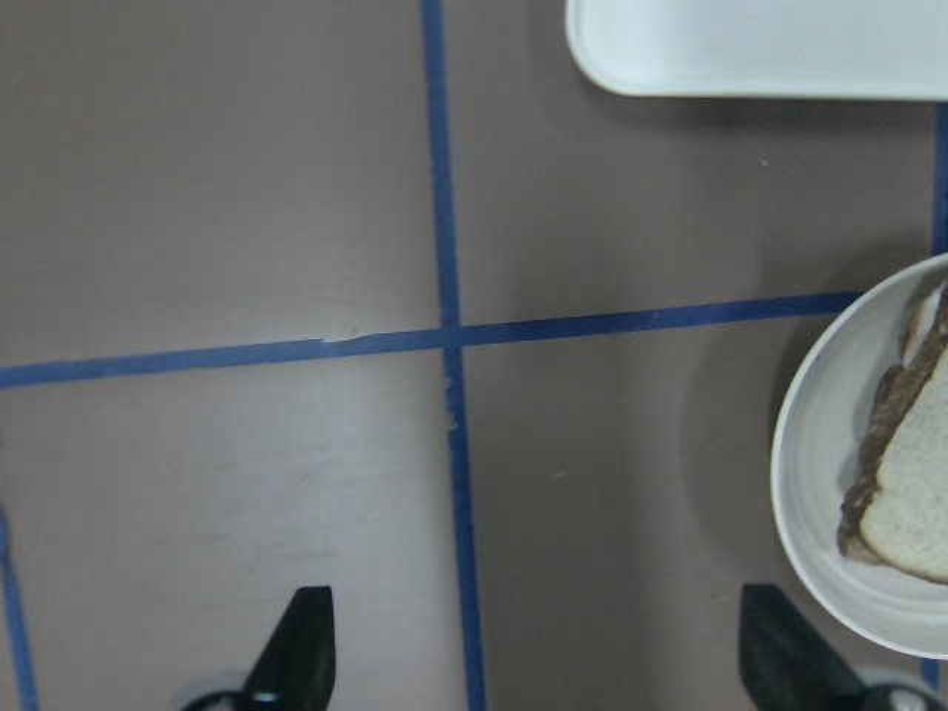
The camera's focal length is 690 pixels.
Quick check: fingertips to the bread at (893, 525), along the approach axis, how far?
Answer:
0.158 m along the approach axis.
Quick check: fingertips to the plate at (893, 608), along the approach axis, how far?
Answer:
0.178 m along the approach axis.
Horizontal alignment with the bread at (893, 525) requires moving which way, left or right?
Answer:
Should be right.
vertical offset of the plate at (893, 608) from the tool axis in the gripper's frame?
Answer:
Move 0.089 m down.
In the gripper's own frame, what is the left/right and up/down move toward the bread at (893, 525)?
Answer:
You'd move 0.181 m right and 0.038 m down.
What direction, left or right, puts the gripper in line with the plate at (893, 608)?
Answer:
The plate at (893, 608)? right.
